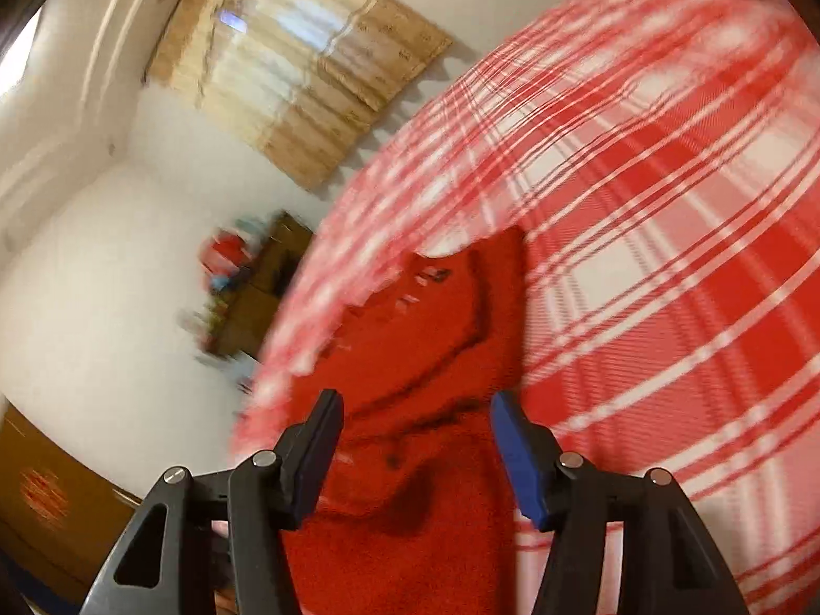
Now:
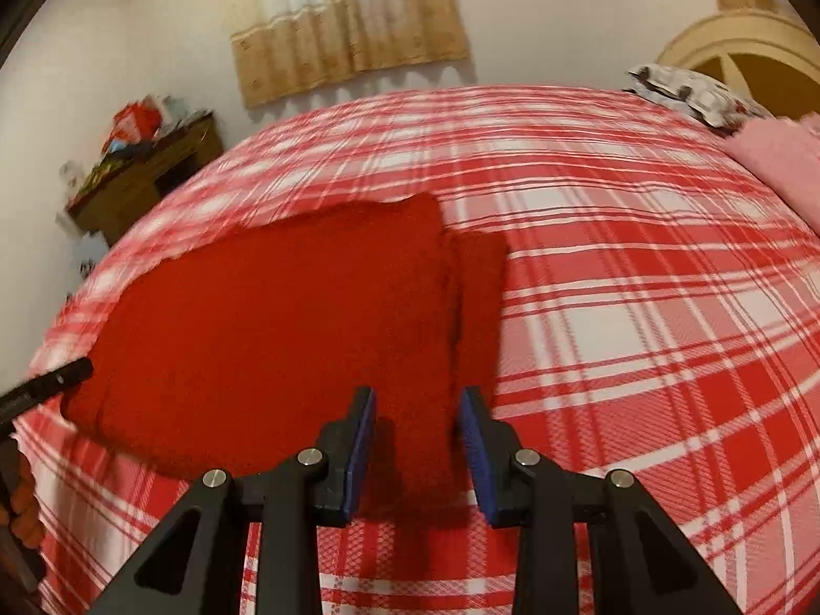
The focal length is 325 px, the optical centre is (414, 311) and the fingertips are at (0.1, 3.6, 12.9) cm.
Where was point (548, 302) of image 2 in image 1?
[559, 269]
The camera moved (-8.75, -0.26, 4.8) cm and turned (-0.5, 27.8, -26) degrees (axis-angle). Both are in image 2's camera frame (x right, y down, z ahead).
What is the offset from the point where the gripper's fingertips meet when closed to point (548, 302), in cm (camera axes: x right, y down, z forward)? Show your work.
In image 1: (559, 269)
Lens distortion: small
Corrected for the turn = (559, 269) rotated by (0.5, -27.8, 26) degrees = (401, 298)
Parallax in x = 401 − 548 = -147 px
Pixels from centre = 401 − 414 = -13 px
Depth = (focal length × move right − pixels from centre × move ahead) / parallax = (325 × (-8.75) − (-13) × 4.8) / (-147) = (-2843.75 − (-62.4)) / (-147) = -2781.35 / (-147) = 18.9 cm
Right of the camera ≈ 8.3 cm
Down from the camera ≈ -0.6 cm
From the fingertips = (right, down, depth) − fingertips = (8.3, -0.6, 18.9) − (0.1, 3.6, 12.9) = (8.2, -4.2, 6.0) cm
Would the fingertips close on that exact spot? no
